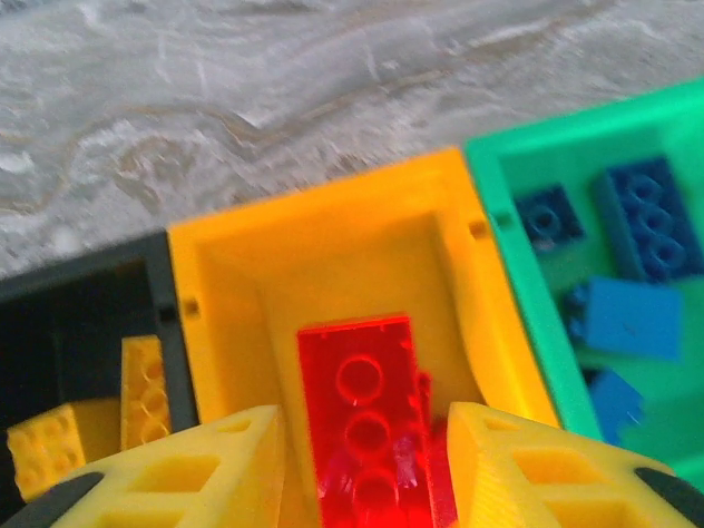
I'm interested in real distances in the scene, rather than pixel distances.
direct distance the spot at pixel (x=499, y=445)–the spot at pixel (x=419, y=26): 26.7 cm
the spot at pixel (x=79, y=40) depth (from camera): 29.0 cm
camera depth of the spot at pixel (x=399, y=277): 23.4 cm
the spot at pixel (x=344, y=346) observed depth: 10.1 cm
